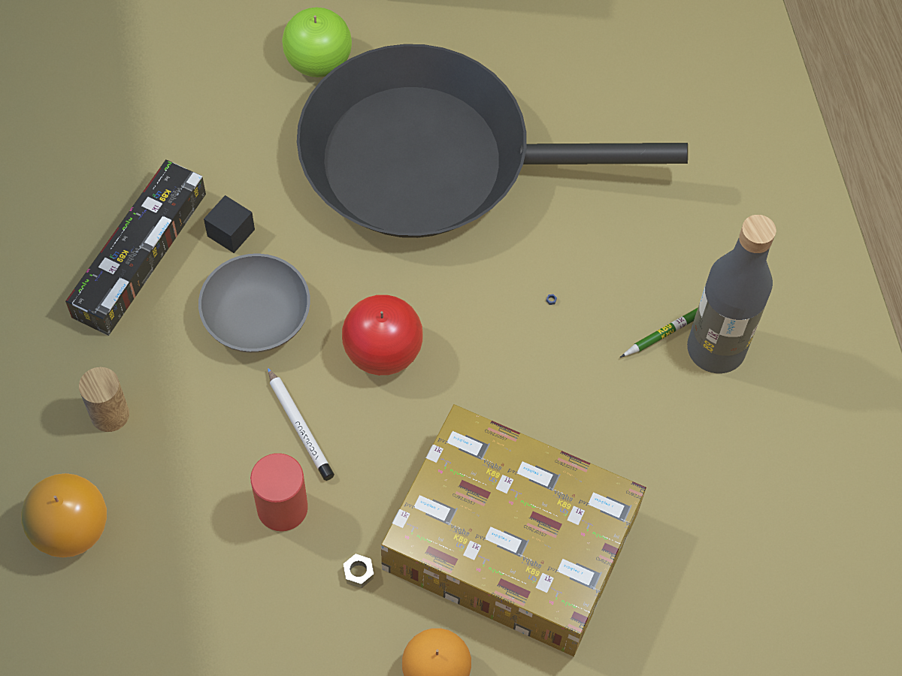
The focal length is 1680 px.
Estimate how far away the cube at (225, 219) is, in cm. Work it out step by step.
Real size ≈ 4.6 cm
Edge pixels: (212, 208), (246, 238)
Apparent size = √((246 − 212)² + (238 − 208)²) = 45 px
Depth = focal length × real size ÷ apparent size = 1680 × 4.6 ÷ 45 = 171.7 cm
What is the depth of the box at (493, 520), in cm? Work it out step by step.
Real size ≈ 19.8 cm
Edge pixels: (412, 484), (610, 572)
Apparent size = √((610 − 412)² + (572 − 484)²) = 217 px
Depth = focal length × real size ÷ apparent size = 1680 × 19.8 ÷ 217 = 153.3 cm
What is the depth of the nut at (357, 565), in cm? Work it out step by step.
Real size ≈ 3.2 cm
Edge pixels: (355, 554), (361, 587)
Apparent size = √((361 − 355)² + (587 − 554)²) = 34 px
Depth = focal length × real size ÷ apparent size = 1680 × 3.2 ÷ 34 = 158.1 cm
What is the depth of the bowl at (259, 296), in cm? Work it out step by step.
Real size ≈ 10.9 cm
Edge pixels: (216, 340), (292, 265)
Apparent size = √((292 − 216)² + (340 − 265)²) = 107 px
Depth = focal length × real size ÷ apparent size = 1680 × 10.9 ÷ 107 = 171.1 cm
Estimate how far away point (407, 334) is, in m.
1.628
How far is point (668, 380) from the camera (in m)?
1.683
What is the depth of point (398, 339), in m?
1.623
